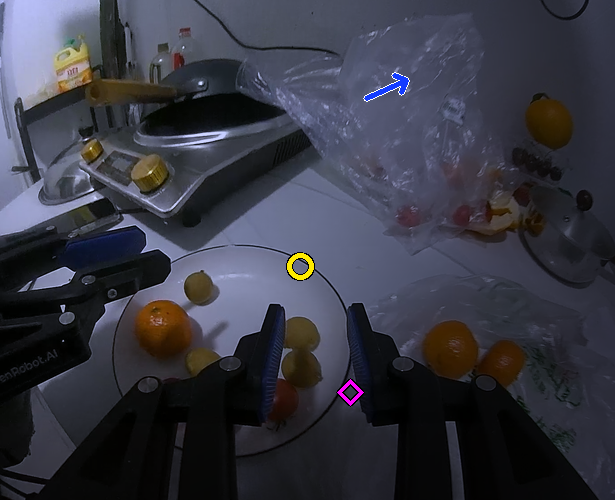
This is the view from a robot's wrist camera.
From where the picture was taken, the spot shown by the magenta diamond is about 172 mm away.
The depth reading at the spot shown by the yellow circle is 227 mm.
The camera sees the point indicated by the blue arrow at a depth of 241 mm.
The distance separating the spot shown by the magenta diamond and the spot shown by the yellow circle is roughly 107 mm.
